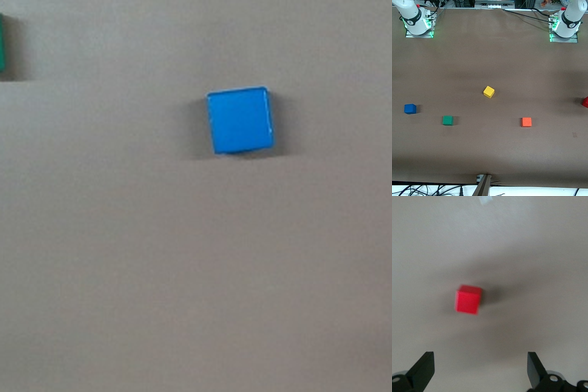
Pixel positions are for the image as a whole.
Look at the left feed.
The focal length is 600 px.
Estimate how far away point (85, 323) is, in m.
0.588
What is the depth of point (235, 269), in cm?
57.7
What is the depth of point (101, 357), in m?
0.596
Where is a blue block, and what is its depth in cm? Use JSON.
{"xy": [238, 122], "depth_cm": 49.8}
